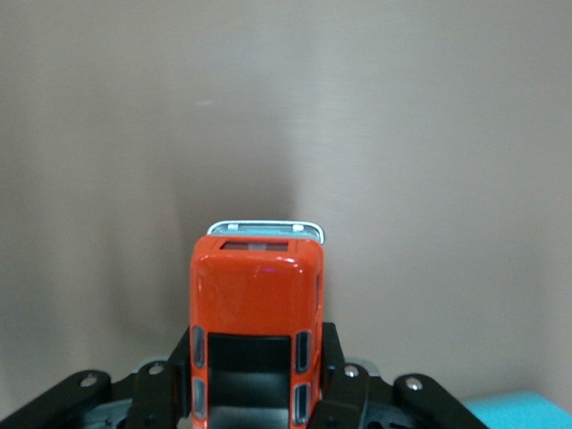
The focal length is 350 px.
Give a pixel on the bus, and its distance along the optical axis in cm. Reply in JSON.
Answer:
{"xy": [257, 286], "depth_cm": 11.2}

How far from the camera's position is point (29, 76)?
0.183 m

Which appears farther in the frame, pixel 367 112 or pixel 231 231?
pixel 367 112

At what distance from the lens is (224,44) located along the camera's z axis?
188 mm

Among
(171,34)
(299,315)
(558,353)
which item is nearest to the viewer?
(299,315)

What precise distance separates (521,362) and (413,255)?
0.340 feet

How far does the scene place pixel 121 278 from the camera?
0.648 feet

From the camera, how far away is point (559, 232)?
213 millimetres

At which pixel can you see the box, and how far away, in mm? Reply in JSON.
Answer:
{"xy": [528, 410], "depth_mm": 200}

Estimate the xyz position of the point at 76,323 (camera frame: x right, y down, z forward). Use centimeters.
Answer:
(-12.3, 6.3, 19.8)

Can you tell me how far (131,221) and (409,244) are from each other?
0.533ft

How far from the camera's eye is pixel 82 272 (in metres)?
0.196

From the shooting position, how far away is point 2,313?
0.195 metres

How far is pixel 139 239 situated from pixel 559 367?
0.275 m

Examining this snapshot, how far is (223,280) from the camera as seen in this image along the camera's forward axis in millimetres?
112

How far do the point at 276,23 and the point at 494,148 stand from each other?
0.479 ft

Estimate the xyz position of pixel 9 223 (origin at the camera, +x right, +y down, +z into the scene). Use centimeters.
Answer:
(-15.5, 0.4, 19.0)

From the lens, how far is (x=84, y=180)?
0.625 feet

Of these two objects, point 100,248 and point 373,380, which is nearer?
point 373,380
